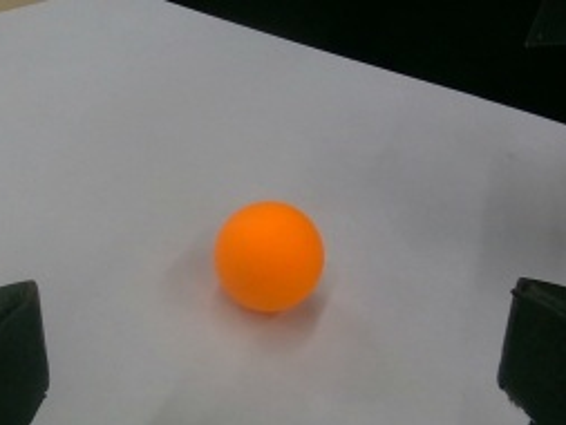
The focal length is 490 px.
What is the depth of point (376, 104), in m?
0.347
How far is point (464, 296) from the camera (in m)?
0.210
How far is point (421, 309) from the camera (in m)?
0.200
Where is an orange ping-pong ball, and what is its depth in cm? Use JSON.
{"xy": [267, 251], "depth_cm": 16.1}
